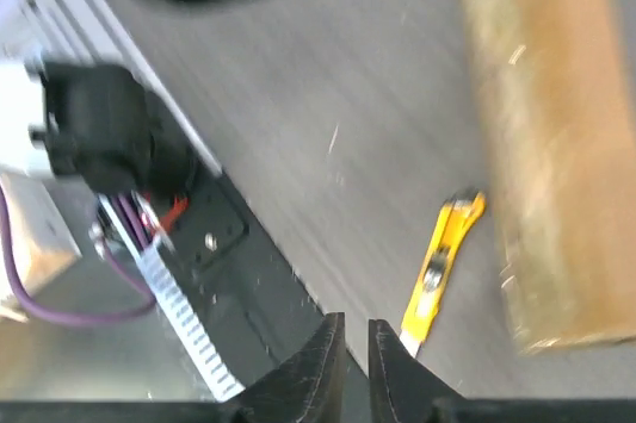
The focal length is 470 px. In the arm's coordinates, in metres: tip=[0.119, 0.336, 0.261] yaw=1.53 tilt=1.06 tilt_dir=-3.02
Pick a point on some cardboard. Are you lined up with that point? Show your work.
Cardboard: pixel (590, 268)
Where the gripper would land if lowered straight down: (439, 342)
Gap right in the picture ≈ 0.081 m
Gap up in the picture ≈ 0.025 m
Picture right, in the arm's axes = (cos(yaw), sin(yaw)) = (cos(1.53), sin(1.53)) = (0.041, 0.999)
Picture up, in the arm's axes = (-sin(yaw), cos(yaw)) = (-0.999, 0.041)
Move = gap right × picture right + gap up × picture up = 0.081 × (0.041, 0.999) + 0.025 × (-0.999, 0.041) = (-0.022, 0.082) m
Goal = tip + move = (0.119, 0.336) + (-0.022, 0.082) = (0.097, 0.418) m
Length of the move = √((-0.022)² + 0.082²) = 0.085 m
Lined up (within 0.02 m)? 0.085 ≥ 0.02, so no
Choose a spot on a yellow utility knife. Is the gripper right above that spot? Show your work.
Yellow utility knife: pixel (462, 209)
Where the gripper would land if lowered straight down: (439, 342)
Gap right in the picture ≈ 0.023 m
Gap up in the picture ≈ 0.107 m
Picture right, in the arm's axes = (cos(yaw), sin(yaw)) = (cos(1.53), sin(1.53)) = (0.041, 0.999)
Picture up, in the arm's axes = (-sin(yaw), cos(yaw)) = (-0.999, 0.041)
Move = gap right × picture right + gap up × picture up = 0.023 × (0.041, 0.999) + 0.107 × (-0.999, 0.041) = (-0.106, 0.027) m
Goal = tip + move = (0.119, 0.336) + (-0.106, 0.027) = (0.013, 0.363) m
Length of the move = √((-0.106)² + 0.027²) = 0.109 m
Lined up (within 0.02 m)? 0.109 ≥ 0.02, so no
